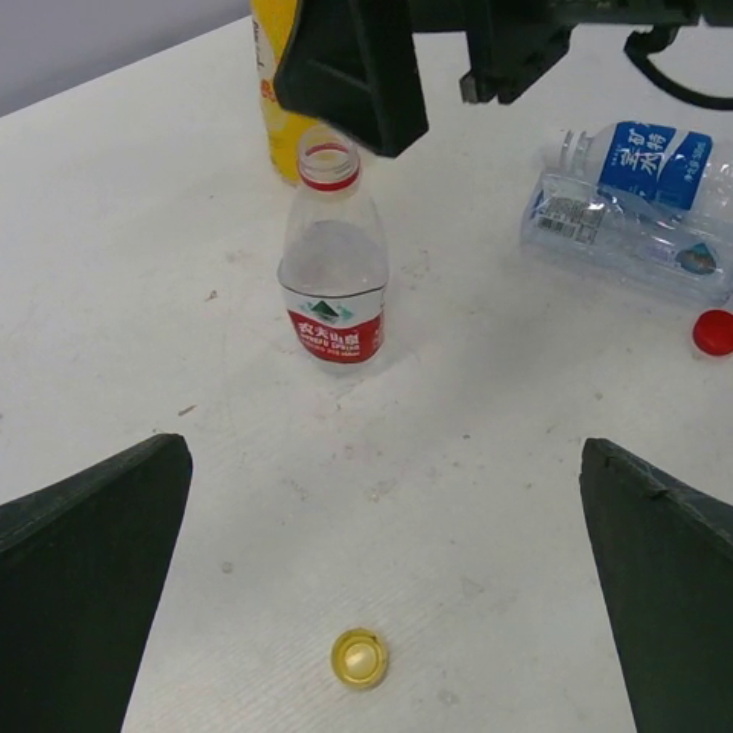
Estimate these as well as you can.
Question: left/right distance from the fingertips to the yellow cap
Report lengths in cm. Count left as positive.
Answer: 2.1

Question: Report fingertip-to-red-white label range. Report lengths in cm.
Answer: 25.2

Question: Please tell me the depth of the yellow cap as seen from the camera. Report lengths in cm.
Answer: 36.1

